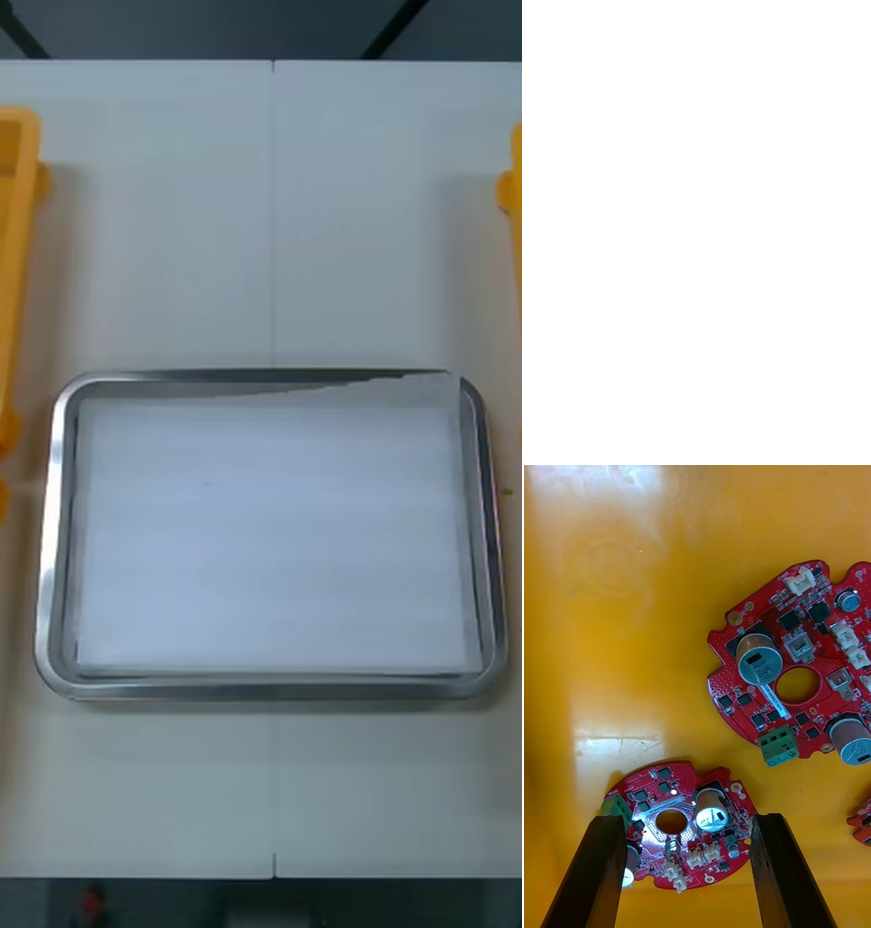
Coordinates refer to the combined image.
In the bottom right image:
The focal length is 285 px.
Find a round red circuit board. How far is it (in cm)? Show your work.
Position in the image: (679, 827)
Opposite edges: (633, 842), (749, 798)
Size in pixels = sqrt((749 - 633)^2 + (842 - 798)^2) = 124 px
Actual size ≈ 7.3 cm
Depth = focal length * actual size / size in pixels = 285 * 7.3 / 124 = 16.8 cm
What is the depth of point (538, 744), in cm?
14.1
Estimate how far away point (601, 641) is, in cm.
11.9
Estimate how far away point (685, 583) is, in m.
0.110
